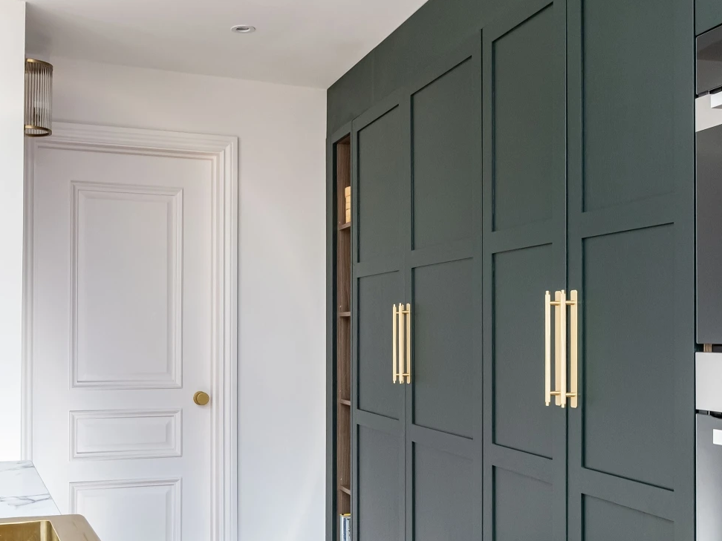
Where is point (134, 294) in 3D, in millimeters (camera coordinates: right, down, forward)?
(-989, 105, 3745)

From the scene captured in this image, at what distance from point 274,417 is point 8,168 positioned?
1.63 meters

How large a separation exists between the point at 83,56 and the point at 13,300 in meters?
1.24

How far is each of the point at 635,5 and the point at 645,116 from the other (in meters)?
0.26

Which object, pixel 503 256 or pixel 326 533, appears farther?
pixel 326 533

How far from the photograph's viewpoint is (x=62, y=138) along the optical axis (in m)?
3.58

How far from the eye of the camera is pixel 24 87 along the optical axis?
10.3 ft

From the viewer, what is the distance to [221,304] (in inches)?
151

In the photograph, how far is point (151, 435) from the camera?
3733mm

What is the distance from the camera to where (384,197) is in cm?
336

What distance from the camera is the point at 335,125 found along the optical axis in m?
3.93

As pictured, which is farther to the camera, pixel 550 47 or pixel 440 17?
pixel 440 17

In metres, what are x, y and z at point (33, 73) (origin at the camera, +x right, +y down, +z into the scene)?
(-1.22, -0.73, 3.25)

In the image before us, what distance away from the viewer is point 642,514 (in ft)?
6.27

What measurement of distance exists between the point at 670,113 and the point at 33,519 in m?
1.46

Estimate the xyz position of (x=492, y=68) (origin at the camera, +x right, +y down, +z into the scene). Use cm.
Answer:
(37, -57, 260)

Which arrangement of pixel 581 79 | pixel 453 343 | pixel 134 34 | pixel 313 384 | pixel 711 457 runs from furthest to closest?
pixel 313 384 → pixel 134 34 → pixel 453 343 → pixel 581 79 → pixel 711 457

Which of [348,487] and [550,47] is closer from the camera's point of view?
[550,47]

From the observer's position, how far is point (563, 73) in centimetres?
225

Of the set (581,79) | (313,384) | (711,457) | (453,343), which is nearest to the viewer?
(711,457)

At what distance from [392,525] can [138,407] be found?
1.25m

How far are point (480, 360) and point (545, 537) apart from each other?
571mm

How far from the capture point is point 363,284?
11.7ft
